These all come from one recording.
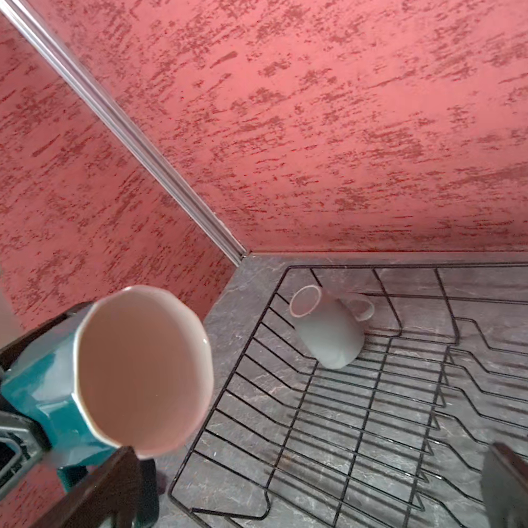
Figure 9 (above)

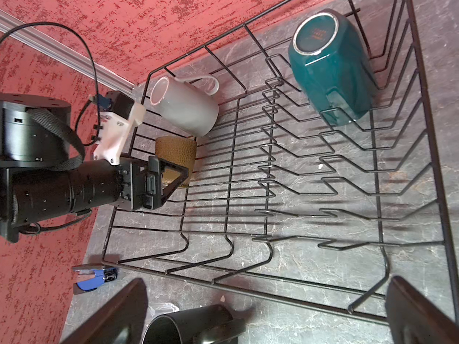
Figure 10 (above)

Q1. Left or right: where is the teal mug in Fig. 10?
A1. right

